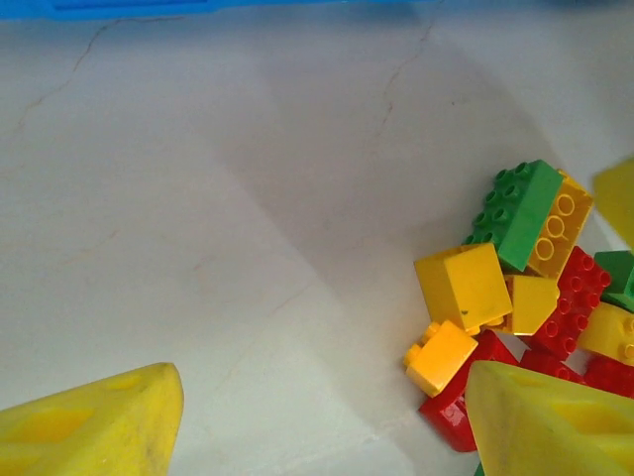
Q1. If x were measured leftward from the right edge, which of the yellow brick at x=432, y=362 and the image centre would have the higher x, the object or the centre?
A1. the centre

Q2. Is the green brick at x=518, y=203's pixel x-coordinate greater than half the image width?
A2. yes

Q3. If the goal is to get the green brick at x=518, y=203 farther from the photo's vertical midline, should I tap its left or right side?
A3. left

